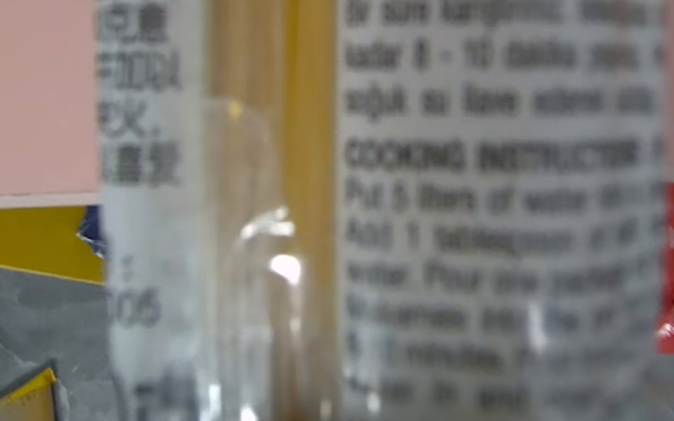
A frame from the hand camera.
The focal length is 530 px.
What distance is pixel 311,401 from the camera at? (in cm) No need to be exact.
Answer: The range from the camera to pixel 311,401 is 7 centimeters.
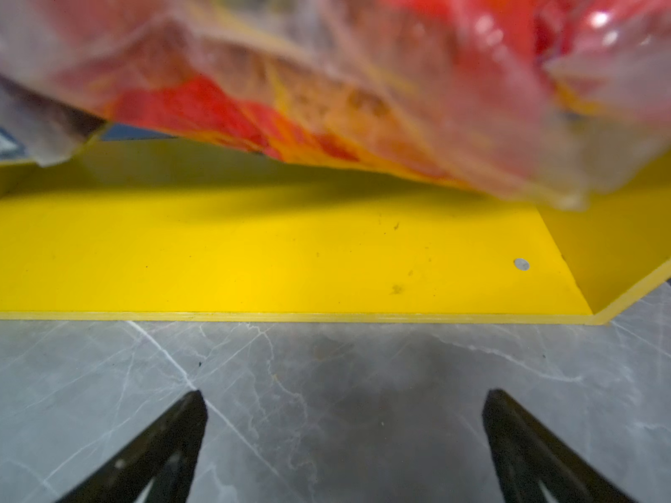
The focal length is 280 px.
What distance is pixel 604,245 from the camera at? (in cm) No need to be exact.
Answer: The range from the camera to pixel 604,245 is 16 centimeters.
